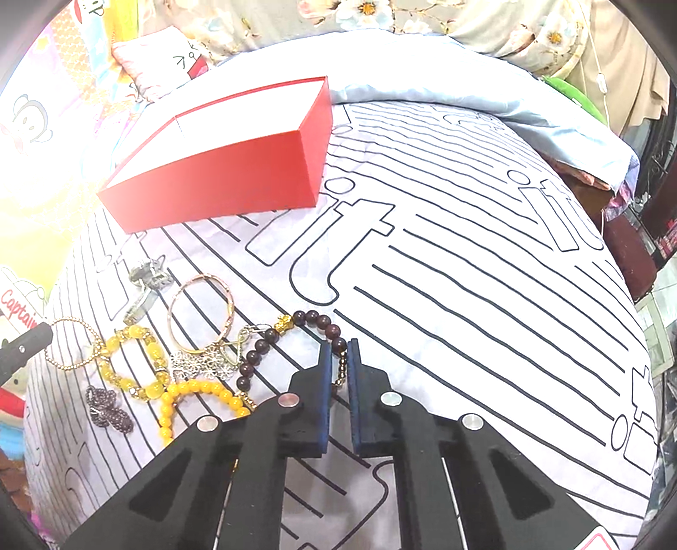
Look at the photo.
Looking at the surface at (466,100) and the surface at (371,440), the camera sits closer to the surface at (371,440).
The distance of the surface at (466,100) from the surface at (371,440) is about 17.4 inches.
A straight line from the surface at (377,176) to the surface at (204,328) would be 7.0 inches long.
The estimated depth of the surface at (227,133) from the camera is 11.7 inches.
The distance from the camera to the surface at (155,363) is 5.4 inches.
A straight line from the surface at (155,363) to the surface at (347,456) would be 5.2 inches long.
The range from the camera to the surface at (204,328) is 5.9 inches.
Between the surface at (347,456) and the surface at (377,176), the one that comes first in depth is the surface at (347,456).
